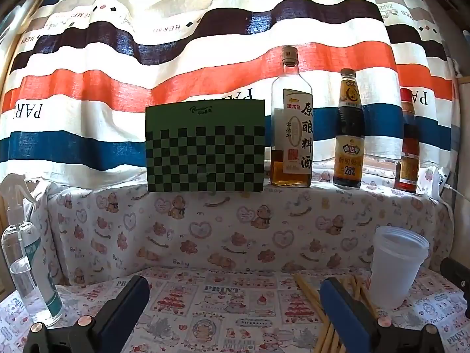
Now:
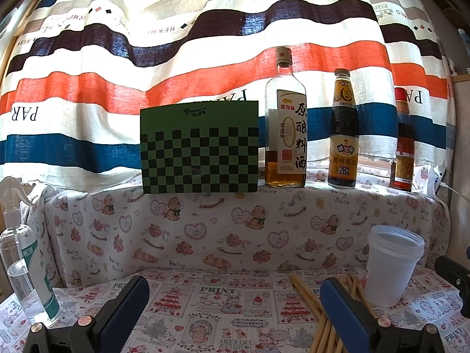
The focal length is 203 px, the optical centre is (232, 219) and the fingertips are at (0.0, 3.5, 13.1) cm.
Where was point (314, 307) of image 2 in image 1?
[319, 308]
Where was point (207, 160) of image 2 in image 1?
[213, 159]
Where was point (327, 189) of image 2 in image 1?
[332, 189]
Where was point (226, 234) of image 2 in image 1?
[231, 233]
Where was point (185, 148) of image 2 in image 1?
[190, 146]
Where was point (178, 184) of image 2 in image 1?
[183, 183]
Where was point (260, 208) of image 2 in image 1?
[265, 207]
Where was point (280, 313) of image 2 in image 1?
[284, 313]
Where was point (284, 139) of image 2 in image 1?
[290, 139]
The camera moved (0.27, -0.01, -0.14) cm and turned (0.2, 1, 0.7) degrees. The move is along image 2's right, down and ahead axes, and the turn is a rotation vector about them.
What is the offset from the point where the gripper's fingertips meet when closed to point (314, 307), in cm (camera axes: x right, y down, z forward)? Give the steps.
Same point in image 1: (319, 308)
Lens distortion: too large to triangulate
Depth ≈ 24.3 cm
Right of the camera ≈ 11.2 cm
Down from the camera ≈ 12.2 cm
From the fingertips = (right, down, depth) − fingertips = (11.2, 12.2, 24.3) − (0.0, 3.5, 13.1) = (11.2, 8.7, 11.2) cm
Between the fingers? no
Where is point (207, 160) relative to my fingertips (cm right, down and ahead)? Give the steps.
Same point in image 1: (213, 159)
Lens distortion: small
With the camera's turn undone = (213, 159) rotated by (-0.2, -1, -0.7) degrees = (209, 160)
Parallax in x = 209 − 207 = 2 px, too small to triangulate
Depth ≈ 27.1 cm
Right of the camera ≈ -3.5 cm
Down from the camera ≈ -8.1 cm
From the fingertips = (right, down, depth) − fingertips = (-3.5, -8.1, 27.1) − (0.0, 3.5, 13.1) = (-3.5, -11.6, 14.0) cm
Between the fingers? no
